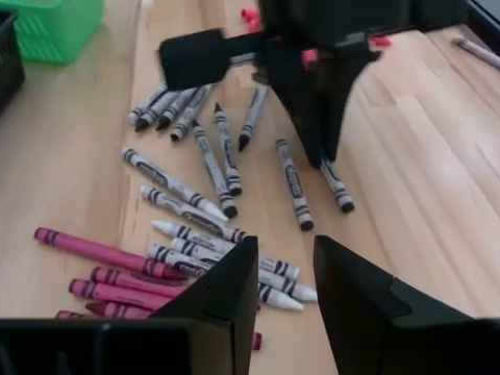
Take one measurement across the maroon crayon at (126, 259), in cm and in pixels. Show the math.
Real size ≈ 9.1 cm
Endpoints: (34, 233), (186, 277)
Size in pixels = √((186 - 34)² + (277 - 233)²) = 158 px
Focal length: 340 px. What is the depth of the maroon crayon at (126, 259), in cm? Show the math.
Depth = focal length × real size / size in pixels = 340 × 9.1 / 158 = 19.6 cm
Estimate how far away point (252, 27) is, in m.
0.348
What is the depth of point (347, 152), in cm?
26.1
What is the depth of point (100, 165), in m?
0.233
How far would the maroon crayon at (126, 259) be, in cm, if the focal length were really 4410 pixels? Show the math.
Depth = focal length × real size / size in pixels = 4410 × 9.1 / 158 = 254.0 cm
